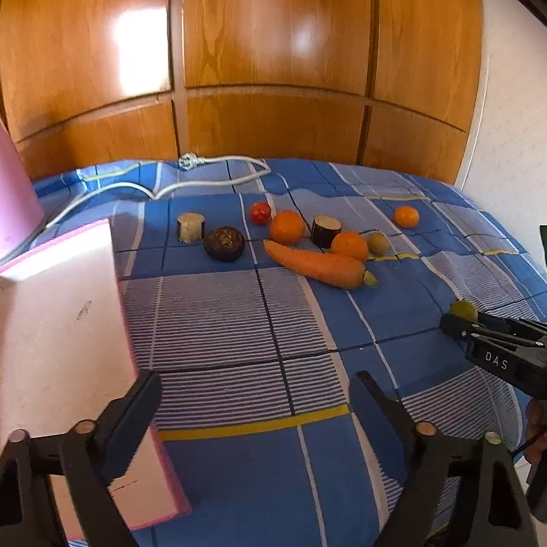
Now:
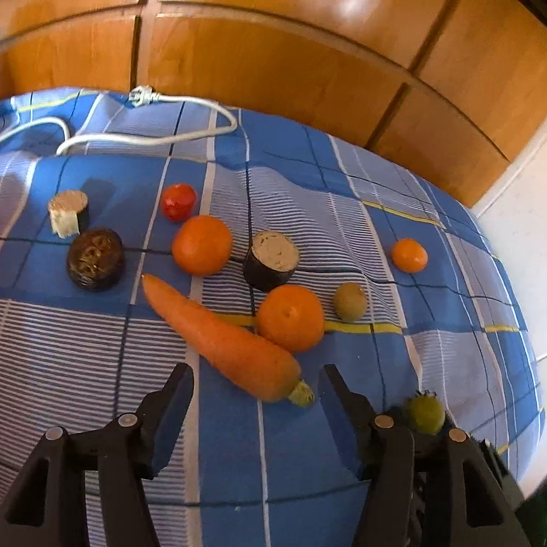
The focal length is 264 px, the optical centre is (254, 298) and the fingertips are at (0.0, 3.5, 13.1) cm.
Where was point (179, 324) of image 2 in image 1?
[291, 260]
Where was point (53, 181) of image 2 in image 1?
[163, 212]
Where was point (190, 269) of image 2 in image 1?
[285, 239]
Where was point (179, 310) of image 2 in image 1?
[292, 252]
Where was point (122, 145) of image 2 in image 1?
[200, 190]
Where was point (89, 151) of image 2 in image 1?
[175, 197]
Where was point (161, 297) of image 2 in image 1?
[278, 249]
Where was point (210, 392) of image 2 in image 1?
[319, 292]
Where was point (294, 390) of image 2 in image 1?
[365, 275]
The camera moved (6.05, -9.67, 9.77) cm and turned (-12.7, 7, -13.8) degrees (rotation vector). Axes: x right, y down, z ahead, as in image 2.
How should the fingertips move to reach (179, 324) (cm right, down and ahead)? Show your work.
Same point in image 1: (291, 260)
Lens distortion: small
Corrected for the turn = (291, 260) rotated by (12.7, -7, 13.8) degrees = (275, 205)
Disparity in y = 205 - 324 = -119 px
Pixels from centre = 205 - 298 = -93 px
Depth = (focal length × move down - pixels from centre × move ahead) / disparity = (264 × (-9.67) - (-93) × 9.77) / (-119) = (-2552.88 - (-908.61)) / (-119) = -1644.27 / (-119) = 13.8 cm
Right of the camera ≈ -4.1 cm
Down from the camera ≈ 1.4 cm
From the fingertips = (right, down, depth) - fingertips = (-4.1, 1.4, 13.8) - (0.0, 3.5, 13.1) = (-4.1, -2.1, 0.7) cm
Would the fingertips close on that exact spot? maybe
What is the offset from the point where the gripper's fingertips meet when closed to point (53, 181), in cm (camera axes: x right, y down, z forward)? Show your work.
Same point in image 1: (163, 212)
Lens distortion: too large to triangulate
Depth ≈ 16.0 cm
Right of the camera ≈ -17.3 cm
Down from the camera ≈ -10.1 cm
From the fingertips = (right, down, depth) - fingertips = (-17.3, -10.1, 16.0) - (0.0, 3.5, 13.1) = (-17.3, -13.6, 2.9) cm
Would the fingertips close on that exact spot? no
